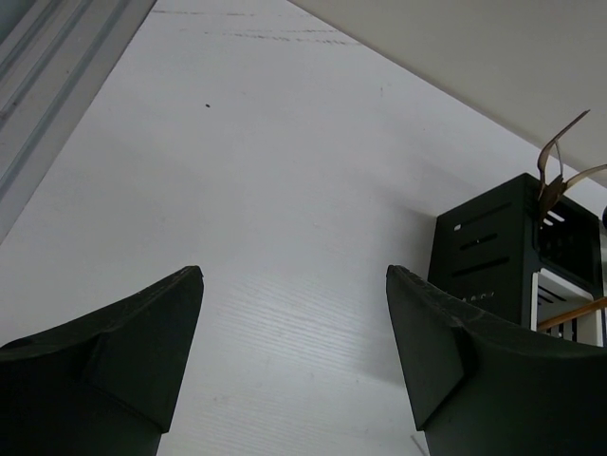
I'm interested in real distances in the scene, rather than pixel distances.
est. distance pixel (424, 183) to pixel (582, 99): 276 millimetres.
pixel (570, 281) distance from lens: 334 millimetres.
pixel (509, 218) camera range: 356 millimetres.
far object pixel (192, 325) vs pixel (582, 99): Pixel (582, 99).
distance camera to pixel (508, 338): 74 millimetres.
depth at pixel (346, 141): 455 millimetres.
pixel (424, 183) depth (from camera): 485 millimetres.
